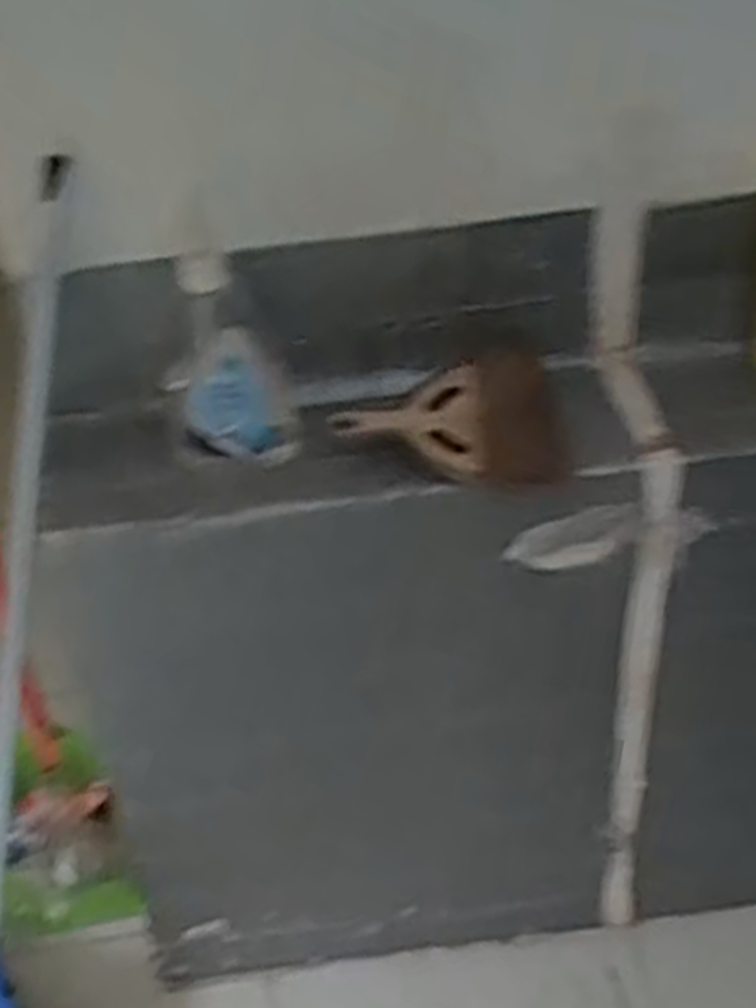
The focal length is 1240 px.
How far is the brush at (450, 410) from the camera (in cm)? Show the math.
Edges: (337, 435), (536, 355)
True size parallel to the image plane ≈ 17.4 cm
Size in pixels = √((536 − 337)² + (435 − 355)²) = 214 px
Distance from the camera = focal length × true size / size in pixels = 1240 × 17.4 / 214 = 100.8 cm
